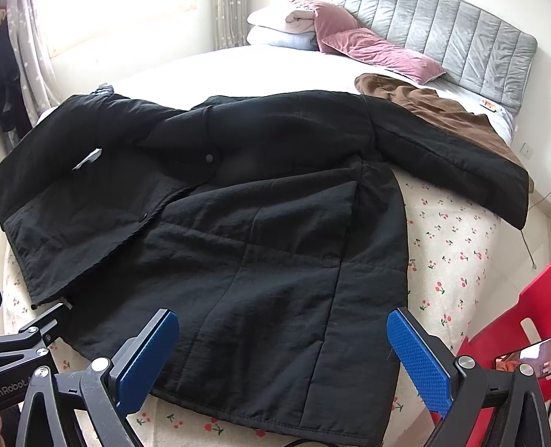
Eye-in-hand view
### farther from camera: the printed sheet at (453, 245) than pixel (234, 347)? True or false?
True

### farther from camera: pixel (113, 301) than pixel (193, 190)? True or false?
False

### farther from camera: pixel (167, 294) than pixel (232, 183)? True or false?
False

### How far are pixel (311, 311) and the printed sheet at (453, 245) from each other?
236mm

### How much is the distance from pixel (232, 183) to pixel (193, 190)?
55mm

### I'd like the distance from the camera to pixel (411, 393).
160mm

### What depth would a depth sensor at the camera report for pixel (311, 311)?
201mm

